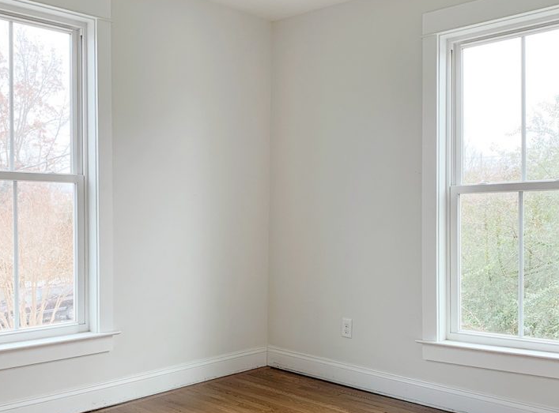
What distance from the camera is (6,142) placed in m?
3.18

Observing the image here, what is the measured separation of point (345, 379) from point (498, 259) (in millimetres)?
1299

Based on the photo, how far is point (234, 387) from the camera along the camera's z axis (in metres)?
3.96

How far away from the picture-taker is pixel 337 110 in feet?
13.7

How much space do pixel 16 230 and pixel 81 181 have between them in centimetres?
47

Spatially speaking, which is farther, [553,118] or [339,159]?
[339,159]

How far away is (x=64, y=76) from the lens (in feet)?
11.3

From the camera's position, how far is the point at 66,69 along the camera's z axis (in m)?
3.47

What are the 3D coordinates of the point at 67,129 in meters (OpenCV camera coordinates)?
(-1.21, -0.44, 3.47)

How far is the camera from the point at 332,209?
13.8 ft

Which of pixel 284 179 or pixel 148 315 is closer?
pixel 148 315

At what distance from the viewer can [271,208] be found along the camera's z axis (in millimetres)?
4599

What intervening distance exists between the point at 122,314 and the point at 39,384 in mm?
621

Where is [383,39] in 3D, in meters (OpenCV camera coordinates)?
(0.65, -1.05, 3.97)

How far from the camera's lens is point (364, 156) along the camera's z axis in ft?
13.2

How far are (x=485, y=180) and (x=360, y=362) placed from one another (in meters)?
1.40

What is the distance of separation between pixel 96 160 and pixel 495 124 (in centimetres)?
228

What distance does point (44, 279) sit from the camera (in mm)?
3338

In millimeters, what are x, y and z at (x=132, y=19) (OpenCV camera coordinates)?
(-886, -1125, 3700)

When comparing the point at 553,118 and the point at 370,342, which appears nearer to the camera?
the point at 553,118

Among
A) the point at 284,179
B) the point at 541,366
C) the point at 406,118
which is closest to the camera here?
the point at 541,366

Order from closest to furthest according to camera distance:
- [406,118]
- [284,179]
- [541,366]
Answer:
[541,366], [406,118], [284,179]

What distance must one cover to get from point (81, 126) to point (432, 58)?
2094mm
